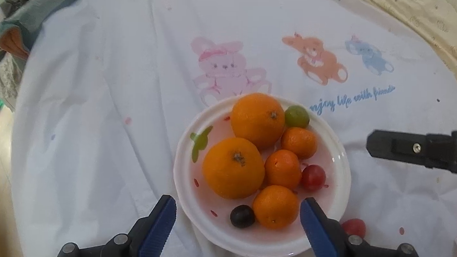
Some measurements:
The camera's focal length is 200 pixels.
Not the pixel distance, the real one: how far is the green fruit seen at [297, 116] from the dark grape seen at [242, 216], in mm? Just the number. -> 131
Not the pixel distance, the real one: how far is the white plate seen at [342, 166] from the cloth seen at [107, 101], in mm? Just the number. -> 323
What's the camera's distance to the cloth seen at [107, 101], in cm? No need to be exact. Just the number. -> 24
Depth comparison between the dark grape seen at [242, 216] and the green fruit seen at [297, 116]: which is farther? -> green fruit
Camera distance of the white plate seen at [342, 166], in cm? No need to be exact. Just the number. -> 21
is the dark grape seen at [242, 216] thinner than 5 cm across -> Yes.
